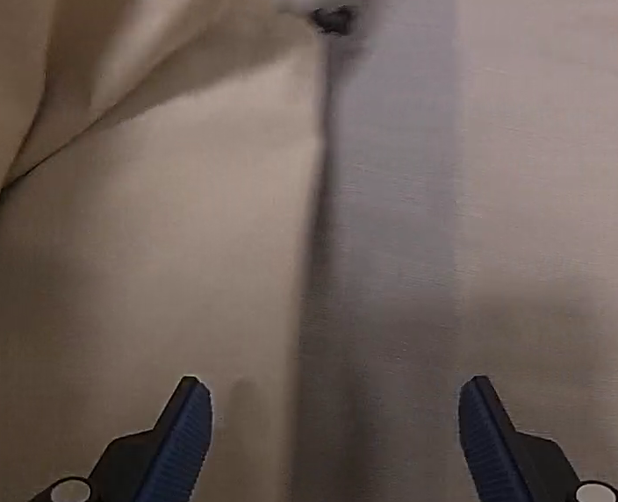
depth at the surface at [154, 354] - 17.9 centimeters.
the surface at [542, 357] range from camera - 17.7 centimeters.
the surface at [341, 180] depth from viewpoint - 21.7 centimeters.
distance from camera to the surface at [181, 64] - 19.5 centimeters.
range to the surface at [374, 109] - 22.5 centimeters.
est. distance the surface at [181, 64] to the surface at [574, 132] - 16.1 centimeters.
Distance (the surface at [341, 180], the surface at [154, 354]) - 10.0 centimeters.
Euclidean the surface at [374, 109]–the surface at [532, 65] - 7.5 centimeters.
